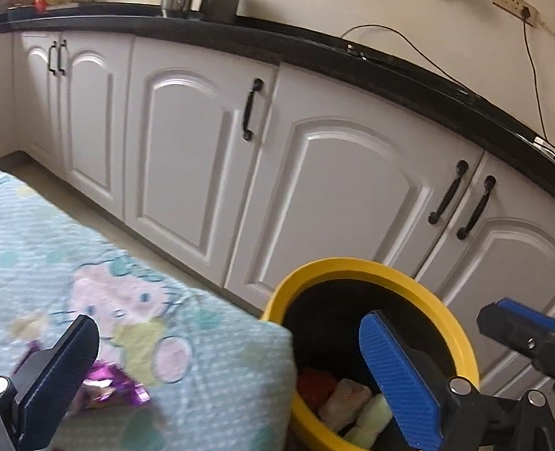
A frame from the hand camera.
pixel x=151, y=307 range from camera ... 0.212 m
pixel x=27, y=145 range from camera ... 1.087 m
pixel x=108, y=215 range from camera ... 1.059 m
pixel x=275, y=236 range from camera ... 0.709 m
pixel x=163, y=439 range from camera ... 0.143 m
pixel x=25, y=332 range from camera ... 0.158 m
